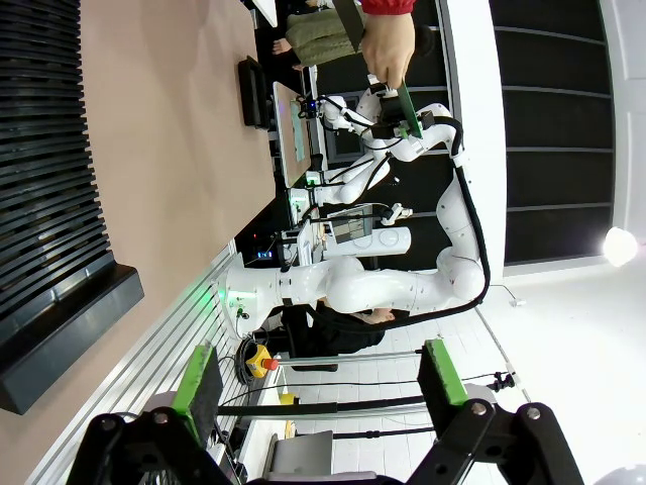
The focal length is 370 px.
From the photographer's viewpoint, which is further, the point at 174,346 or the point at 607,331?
the point at 607,331

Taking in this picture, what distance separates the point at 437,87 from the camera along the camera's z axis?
4362mm

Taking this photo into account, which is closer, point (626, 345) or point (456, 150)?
point (456, 150)

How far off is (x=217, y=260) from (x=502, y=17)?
16.537 feet

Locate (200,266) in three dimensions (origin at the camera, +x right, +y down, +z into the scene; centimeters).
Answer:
(-19.1, 2.8, 55.3)

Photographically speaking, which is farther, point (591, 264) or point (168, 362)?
point (591, 264)

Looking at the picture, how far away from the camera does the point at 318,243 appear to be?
2769mm

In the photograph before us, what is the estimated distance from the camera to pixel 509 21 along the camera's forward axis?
3.834 m

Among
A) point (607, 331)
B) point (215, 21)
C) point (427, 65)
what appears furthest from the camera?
point (427, 65)

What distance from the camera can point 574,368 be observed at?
2.958 metres

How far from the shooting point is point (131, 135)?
0.377 meters

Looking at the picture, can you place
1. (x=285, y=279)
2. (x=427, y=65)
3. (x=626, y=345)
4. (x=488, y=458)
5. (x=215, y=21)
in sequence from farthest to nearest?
(x=427, y=65), (x=626, y=345), (x=285, y=279), (x=215, y=21), (x=488, y=458)

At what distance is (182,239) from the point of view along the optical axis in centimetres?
49.9

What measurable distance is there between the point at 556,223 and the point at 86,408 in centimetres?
589.0

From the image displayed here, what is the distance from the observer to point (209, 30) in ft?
2.010

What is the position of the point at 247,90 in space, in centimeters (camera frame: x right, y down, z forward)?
(-18.3, -38.7, 83.1)

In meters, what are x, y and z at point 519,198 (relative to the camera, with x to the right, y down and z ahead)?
(2.829, -0.711, 4.704)

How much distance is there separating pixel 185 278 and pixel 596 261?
6.366 m

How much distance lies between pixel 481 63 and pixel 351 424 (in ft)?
14.672

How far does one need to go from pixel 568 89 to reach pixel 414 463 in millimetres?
5142

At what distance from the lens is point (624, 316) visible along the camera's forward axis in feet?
11.283

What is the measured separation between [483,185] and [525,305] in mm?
1690

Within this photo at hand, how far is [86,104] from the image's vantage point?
28.9cm
